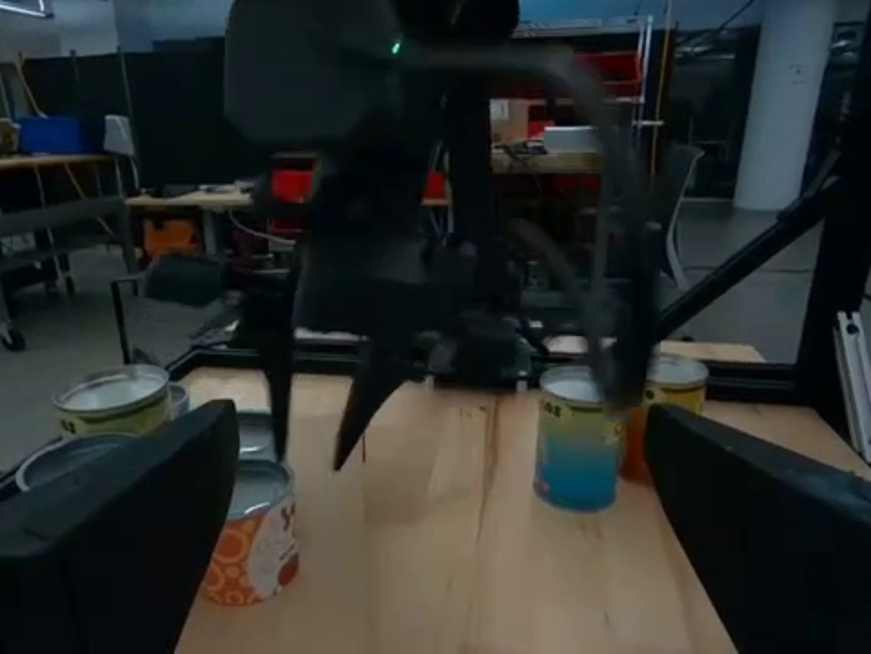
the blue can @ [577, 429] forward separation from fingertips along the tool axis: 298 millimeters
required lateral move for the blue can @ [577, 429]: right
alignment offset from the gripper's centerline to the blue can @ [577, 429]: right 121 millimeters, down 166 millimeters
